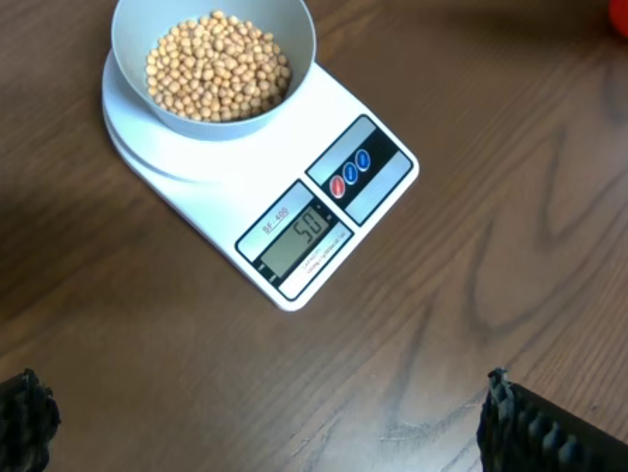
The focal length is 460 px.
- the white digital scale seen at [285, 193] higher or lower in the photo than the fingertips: Higher.
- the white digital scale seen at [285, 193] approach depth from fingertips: 23.0 centimeters.
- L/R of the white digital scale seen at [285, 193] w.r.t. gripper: Right.
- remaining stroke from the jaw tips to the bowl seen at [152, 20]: 25.7 centimeters.
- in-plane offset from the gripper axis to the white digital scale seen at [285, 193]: Right 1.0 centimeters; down 3.6 centimeters.
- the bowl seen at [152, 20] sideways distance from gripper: Left 7.6 centimeters.
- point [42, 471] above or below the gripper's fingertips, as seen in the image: Below.
